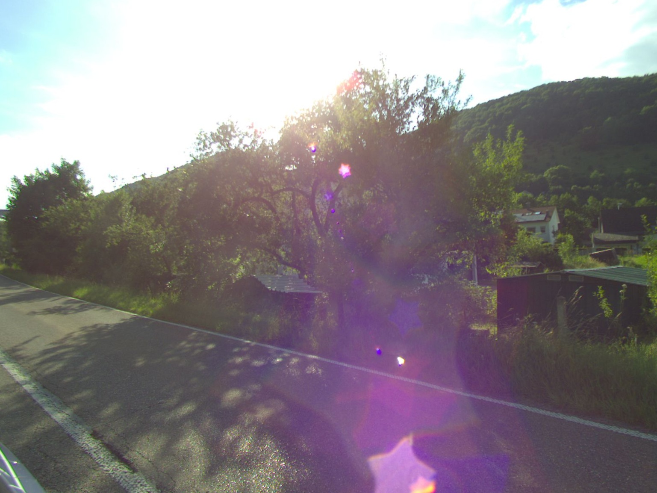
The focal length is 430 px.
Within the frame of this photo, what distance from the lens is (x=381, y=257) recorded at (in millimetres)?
8043

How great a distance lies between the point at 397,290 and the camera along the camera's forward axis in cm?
763

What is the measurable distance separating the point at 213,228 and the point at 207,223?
0.92 m

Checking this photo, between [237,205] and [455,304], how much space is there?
10.0 meters

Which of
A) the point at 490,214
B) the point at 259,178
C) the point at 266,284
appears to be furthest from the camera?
the point at 259,178

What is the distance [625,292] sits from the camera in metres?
6.34

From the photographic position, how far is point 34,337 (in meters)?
7.85

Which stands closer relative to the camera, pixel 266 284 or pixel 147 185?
pixel 266 284

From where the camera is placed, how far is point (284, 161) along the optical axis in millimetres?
12859

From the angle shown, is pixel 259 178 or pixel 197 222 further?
pixel 259 178

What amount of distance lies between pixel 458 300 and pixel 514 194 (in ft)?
7.05

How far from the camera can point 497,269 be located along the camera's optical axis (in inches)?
320

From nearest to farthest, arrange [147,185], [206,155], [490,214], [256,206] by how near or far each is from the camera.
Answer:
[490,214] < [206,155] < [256,206] < [147,185]

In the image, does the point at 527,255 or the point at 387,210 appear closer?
the point at 527,255

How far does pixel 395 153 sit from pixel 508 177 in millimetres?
2232

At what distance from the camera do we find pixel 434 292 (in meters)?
7.81

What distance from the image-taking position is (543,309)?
7311mm

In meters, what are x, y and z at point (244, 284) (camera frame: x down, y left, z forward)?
(1.16, 2.57, 13.31)

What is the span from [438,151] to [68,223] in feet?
90.3

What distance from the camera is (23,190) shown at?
32776 mm

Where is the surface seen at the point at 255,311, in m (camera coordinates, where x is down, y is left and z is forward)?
(1.66, 1.91, 11.35)

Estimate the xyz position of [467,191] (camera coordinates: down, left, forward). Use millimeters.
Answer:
(-928, -2422, 7337)

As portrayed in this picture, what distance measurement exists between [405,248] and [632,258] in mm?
64853
